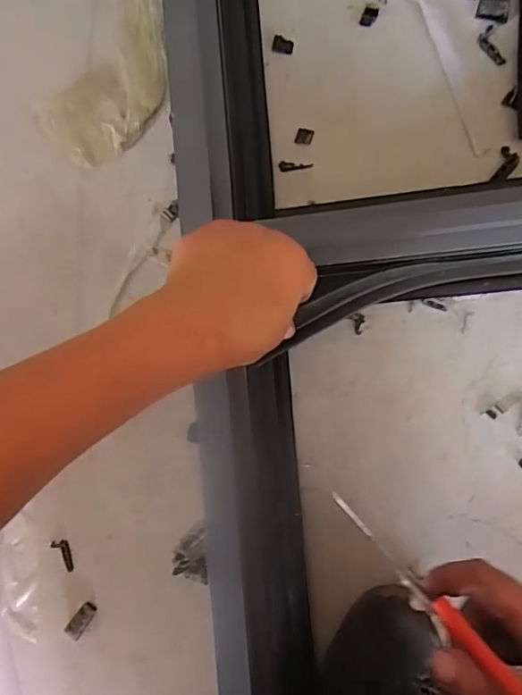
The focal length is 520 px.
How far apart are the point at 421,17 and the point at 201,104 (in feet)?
0.64

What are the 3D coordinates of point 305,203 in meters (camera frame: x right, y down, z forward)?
(0.036, -0.119, 0.431)

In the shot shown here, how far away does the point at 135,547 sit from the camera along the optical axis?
0.46m

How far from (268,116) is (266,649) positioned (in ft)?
1.34

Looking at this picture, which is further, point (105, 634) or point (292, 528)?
point (105, 634)

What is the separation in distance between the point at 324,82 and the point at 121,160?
0.607 ft

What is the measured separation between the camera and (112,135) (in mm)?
456

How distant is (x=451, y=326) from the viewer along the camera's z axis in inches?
16.26

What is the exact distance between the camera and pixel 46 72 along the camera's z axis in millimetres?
478

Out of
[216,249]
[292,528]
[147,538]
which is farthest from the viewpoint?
[147,538]

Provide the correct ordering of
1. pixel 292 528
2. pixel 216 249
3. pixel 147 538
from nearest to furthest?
pixel 216 249 → pixel 292 528 → pixel 147 538

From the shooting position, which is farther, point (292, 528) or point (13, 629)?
point (13, 629)

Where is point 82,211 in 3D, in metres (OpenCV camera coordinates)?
(-0.159, -0.121, 0.467)

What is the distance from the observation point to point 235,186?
0.40 meters

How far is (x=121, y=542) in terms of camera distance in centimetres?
46.2

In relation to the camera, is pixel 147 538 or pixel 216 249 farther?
pixel 147 538

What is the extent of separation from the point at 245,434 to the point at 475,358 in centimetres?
19.1

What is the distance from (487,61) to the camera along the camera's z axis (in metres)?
0.41

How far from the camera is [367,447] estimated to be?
0.42 meters

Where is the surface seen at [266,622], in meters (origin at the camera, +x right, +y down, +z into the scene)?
(0.004, 0.197, 0.376)

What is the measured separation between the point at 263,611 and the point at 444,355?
0.773 feet

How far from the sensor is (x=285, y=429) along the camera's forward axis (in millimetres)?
417

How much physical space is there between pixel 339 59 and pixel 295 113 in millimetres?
56
